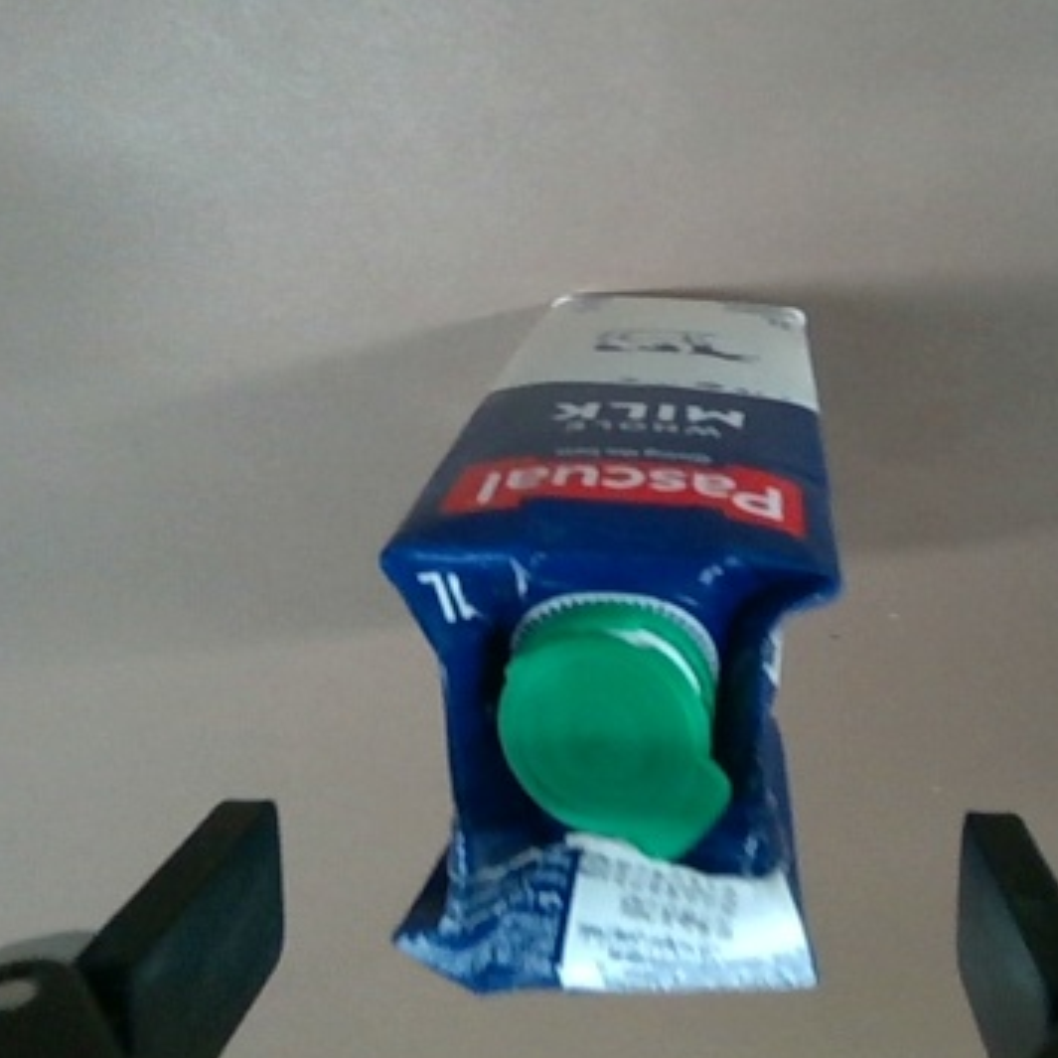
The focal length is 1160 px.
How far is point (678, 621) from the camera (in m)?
0.160
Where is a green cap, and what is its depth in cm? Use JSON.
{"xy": [609, 686], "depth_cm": 15.3}
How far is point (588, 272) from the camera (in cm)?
33.7
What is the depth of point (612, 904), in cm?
16.8
